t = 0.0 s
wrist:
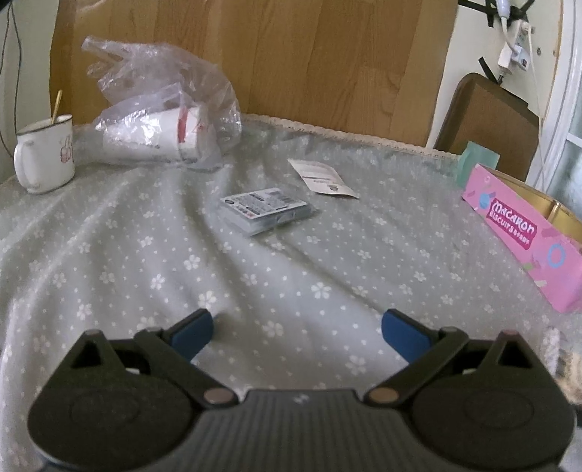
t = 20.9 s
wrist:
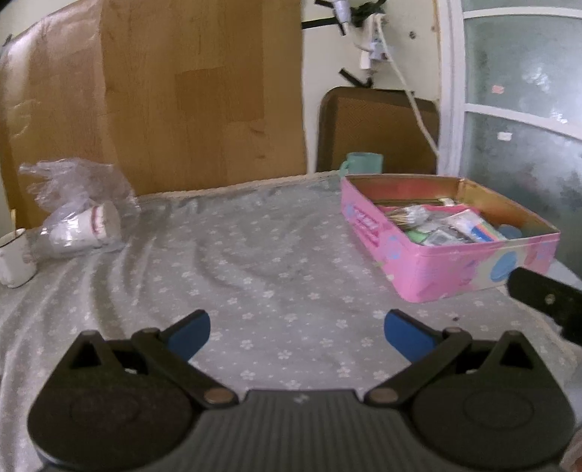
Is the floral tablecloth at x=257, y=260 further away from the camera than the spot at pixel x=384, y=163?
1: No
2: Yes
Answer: 1: No
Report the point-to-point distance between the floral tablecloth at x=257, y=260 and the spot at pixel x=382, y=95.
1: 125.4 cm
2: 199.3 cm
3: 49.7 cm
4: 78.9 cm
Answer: 3: 49.7 cm
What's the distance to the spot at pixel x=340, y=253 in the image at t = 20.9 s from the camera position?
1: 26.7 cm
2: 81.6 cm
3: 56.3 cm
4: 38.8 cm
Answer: 4: 38.8 cm
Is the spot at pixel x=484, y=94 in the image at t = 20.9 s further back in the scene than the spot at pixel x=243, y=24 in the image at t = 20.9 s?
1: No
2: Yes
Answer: 2: Yes
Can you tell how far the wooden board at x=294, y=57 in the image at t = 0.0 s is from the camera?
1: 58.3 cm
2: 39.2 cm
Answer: 2: 39.2 cm
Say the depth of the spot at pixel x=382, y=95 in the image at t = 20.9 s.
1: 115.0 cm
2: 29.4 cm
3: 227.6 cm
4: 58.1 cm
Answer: 4: 58.1 cm
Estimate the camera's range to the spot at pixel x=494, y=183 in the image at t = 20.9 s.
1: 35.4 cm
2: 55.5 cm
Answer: 2: 55.5 cm
